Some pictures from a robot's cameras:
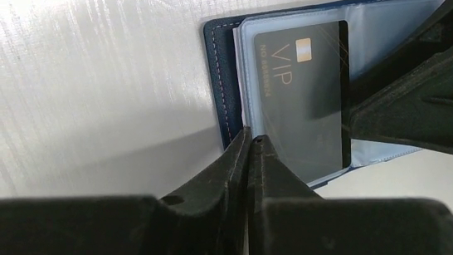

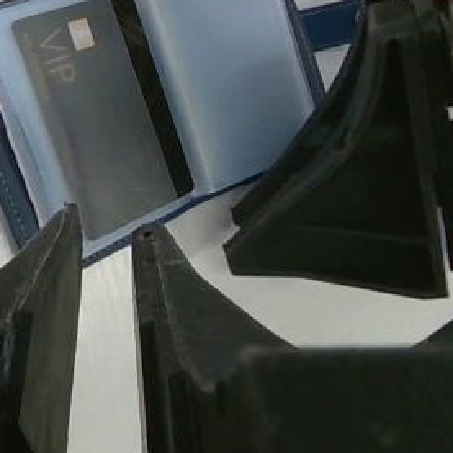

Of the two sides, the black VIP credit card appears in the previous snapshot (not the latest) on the right.
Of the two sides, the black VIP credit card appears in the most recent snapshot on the left.
